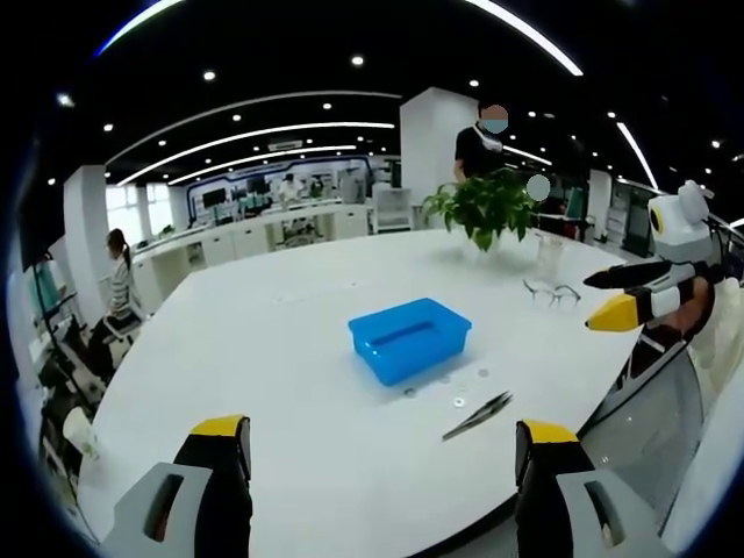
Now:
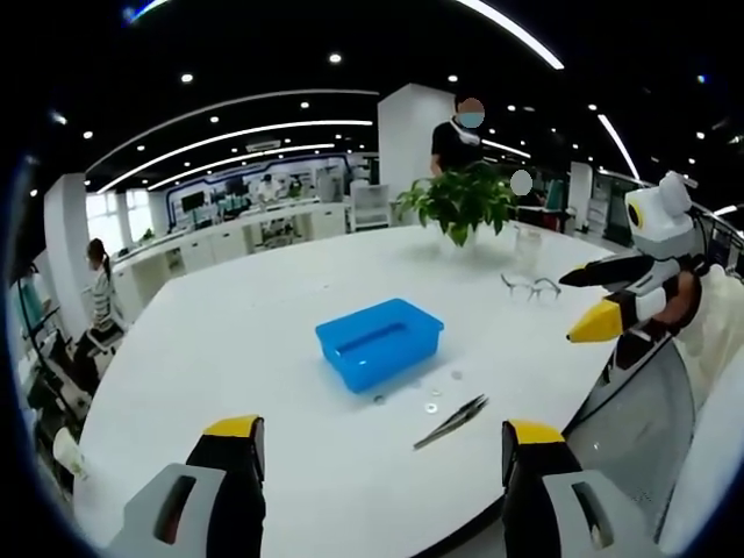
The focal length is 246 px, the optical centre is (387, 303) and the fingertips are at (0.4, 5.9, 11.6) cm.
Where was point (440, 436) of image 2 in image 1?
[467, 429]
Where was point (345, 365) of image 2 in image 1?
[377, 359]
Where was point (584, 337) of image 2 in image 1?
[602, 326]
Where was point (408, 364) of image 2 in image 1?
[437, 360]
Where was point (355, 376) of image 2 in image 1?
[386, 369]
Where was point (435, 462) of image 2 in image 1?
[457, 455]
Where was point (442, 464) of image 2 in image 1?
[467, 456]
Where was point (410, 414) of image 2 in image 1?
[439, 407]
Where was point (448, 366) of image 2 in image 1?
[475, 364]
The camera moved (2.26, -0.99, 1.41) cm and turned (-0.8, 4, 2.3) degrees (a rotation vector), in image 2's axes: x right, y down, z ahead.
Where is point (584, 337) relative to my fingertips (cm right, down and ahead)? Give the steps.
Same point in image 1: (602, 326)
Lens distortion: too large to triangulate
Depth ≈ 13.9 cm
Right of the camera ≈ 14.7 cm
Down from the camera ≈ 2.6 cm
Offset = (right, down, depth) − fingertips = (14.7, 2.6, 13.9) − (0.4, 5.9, 11.6) = (14.3, -3.3, 2.3) cm
Between the fingers? no
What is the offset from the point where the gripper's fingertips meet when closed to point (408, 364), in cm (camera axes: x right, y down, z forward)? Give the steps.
Same point in image 1: (437, 360)
Lens distortion: too large to triangulate
Depth ≈ 35.7 cm
Right of the camera ≈ 3.2 cm
Down from the camera ≈ 9.1 cm
Offset = (right, down, depth) − fingertips = (3.2, 9.1, 35.7) − (0.4, 5.9, 11.6) = (2.8, 3.2, 24.1) cm
Between the fingers? no
